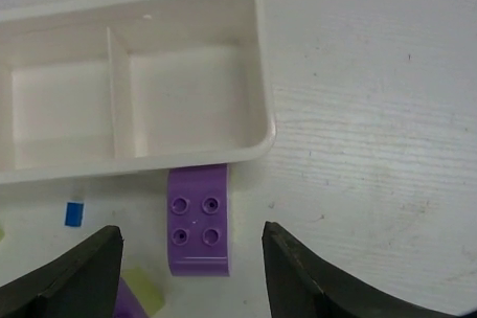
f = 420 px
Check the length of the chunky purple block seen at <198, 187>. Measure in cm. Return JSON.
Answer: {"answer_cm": 5.6}
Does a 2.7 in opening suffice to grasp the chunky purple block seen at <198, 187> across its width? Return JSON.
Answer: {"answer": true}
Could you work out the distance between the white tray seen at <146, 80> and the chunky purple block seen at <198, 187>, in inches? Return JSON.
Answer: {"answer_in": 4.0}
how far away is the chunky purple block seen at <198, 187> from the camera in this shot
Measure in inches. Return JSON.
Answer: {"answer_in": 8.4}
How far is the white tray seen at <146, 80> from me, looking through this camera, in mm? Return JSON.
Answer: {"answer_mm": 277}
